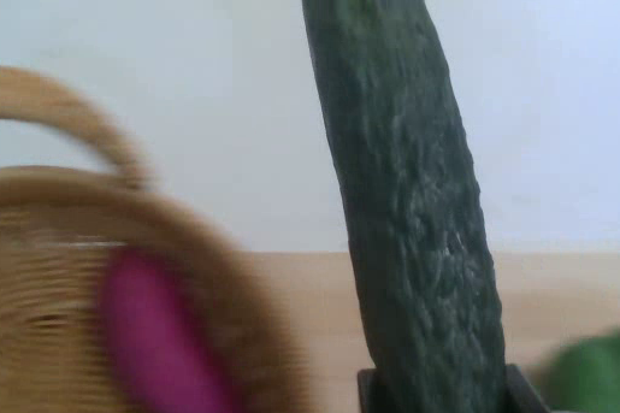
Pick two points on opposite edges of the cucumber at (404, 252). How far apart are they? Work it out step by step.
Physical span ≈ 2.9 cm
Edges: (353, 263), (486, 237)
Apparent span = √((486 − 353)² + (263 − 237)²) = 136 px
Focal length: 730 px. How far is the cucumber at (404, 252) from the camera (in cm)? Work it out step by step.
Distance = focal length × physical span ÷ apparent span = 730 × 2.9 ÷ 136 = 15.6 cm
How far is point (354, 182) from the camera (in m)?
0.148
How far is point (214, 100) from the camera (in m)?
0.426
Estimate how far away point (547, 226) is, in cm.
38.5
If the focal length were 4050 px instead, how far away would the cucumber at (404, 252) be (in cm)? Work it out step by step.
Distance = focal length × physical span ÷ apparent span = 4050 × 2.9 ÷ 136 = 86.4 cm
